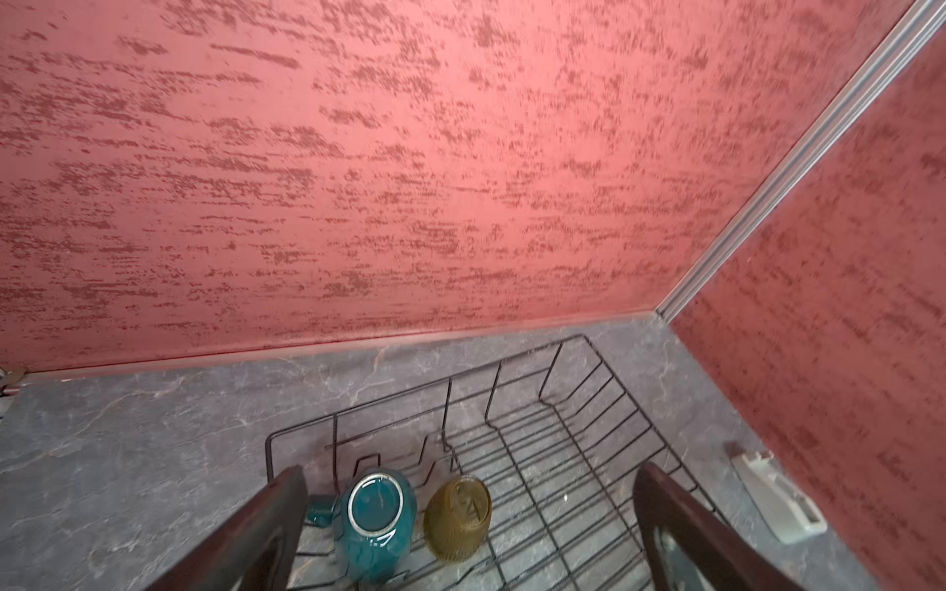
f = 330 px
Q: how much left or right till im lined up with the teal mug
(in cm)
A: left 8.4
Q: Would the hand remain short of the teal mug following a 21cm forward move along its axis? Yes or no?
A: no
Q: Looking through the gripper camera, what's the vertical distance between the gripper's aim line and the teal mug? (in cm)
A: down 20.2
